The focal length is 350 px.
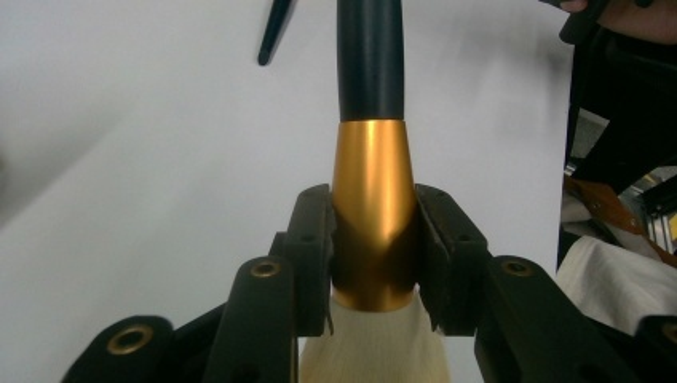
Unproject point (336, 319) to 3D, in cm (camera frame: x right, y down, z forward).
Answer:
(-0.1, 3.0, 8.0)

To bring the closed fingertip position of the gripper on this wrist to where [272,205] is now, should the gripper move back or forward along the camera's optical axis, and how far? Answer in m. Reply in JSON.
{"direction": "forward", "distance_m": 0.104}

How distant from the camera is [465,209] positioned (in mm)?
248

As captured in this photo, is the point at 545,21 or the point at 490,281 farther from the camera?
the point at 545,21

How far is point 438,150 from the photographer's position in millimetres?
274

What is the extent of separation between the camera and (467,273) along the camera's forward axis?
67 millimetres

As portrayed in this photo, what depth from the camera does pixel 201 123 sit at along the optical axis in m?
0.24

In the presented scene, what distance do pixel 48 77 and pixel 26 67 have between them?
0.053ft

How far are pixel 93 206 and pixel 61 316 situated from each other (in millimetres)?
59

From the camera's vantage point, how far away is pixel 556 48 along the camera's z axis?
1.315ft

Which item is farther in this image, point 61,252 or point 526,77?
point 526,77

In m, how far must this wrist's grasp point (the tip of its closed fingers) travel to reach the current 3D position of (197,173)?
0.14

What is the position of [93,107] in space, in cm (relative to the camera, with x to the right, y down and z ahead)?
(-16.2, -5.5, 22.6)

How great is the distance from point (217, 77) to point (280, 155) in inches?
3.38

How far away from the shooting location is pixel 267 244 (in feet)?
0.67

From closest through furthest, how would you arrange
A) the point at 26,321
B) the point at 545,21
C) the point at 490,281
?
the point at 490,281 < the point at 26,321 < the point at 545,21

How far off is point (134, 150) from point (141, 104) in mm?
40

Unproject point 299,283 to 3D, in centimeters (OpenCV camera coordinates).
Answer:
(-0.8, 1.8, 6.8)

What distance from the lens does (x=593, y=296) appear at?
30.9cm

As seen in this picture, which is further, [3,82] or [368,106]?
[3,82]

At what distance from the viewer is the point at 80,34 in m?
0.26

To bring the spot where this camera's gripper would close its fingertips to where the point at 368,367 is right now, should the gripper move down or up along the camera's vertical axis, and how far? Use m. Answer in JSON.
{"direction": "down", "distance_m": 0.030}

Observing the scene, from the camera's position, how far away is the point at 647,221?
47.25 inches

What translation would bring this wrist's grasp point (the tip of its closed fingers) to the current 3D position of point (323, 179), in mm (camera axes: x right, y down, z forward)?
(-20, -16, 122)

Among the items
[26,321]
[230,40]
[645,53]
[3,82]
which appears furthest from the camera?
[645,53]

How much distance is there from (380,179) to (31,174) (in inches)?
8.63

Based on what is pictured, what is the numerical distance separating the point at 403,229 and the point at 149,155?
196 millimetres
